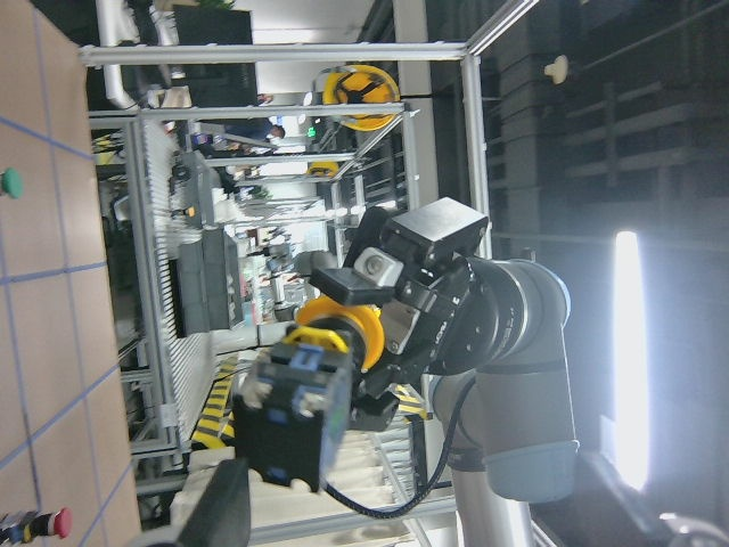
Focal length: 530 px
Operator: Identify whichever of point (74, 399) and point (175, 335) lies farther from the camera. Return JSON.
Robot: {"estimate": "point (175, 335)"}
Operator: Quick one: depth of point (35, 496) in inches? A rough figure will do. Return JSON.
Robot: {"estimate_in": 32}
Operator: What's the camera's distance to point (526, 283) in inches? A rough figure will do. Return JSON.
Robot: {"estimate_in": 17}
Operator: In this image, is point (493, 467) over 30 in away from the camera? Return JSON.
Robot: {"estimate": false}
